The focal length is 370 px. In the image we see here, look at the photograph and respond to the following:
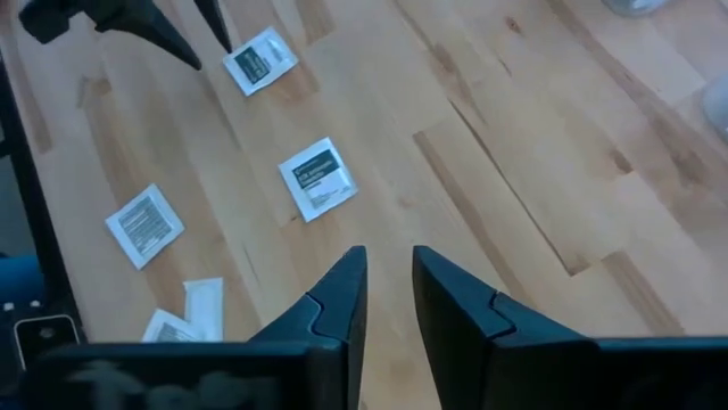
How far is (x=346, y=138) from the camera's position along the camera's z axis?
0.314 metres

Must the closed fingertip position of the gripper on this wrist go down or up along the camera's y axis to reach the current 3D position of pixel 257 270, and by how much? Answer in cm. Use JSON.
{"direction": "down", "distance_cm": 3.6}

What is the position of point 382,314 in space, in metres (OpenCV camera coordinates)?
(0.016, 0.084, 0.278)

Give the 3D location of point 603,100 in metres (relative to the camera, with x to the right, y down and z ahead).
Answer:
(0.193, -0.081, 0.293)

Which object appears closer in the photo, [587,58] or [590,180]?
[590,180]

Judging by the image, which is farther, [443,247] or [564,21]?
[564,21]

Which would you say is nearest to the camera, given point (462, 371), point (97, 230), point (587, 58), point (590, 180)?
point (462, 371)

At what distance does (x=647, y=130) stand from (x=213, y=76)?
0.372 metres

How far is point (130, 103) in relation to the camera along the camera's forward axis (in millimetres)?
351

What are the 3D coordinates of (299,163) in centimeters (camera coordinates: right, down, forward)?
(-5.3, -3.3, 31.4)

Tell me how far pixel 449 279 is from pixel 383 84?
26.7cm

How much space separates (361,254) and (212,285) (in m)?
0.240

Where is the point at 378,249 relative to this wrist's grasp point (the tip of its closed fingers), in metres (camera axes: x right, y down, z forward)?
(0.002, 0.018, 0.181)

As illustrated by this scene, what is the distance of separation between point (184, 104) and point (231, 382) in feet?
1.188

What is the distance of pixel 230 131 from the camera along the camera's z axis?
33.0 cm

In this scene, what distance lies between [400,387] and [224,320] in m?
0.145

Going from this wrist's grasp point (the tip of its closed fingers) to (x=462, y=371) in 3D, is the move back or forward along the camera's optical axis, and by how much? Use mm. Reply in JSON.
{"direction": "back", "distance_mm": 37}

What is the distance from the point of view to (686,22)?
299 mm

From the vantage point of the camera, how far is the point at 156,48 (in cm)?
36.3

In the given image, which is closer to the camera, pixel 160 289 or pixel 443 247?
pixel 443 247

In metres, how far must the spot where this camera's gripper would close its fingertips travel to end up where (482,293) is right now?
0.036

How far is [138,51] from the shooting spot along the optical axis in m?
0.364

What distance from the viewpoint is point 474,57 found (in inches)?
12.44

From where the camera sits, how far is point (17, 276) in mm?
311

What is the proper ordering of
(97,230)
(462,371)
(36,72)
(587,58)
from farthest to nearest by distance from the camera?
1. (36,72)
2. (97,230)
3. (587,58)
4. (462,371)

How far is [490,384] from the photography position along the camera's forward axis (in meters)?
0.061

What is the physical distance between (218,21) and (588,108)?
0.306 m
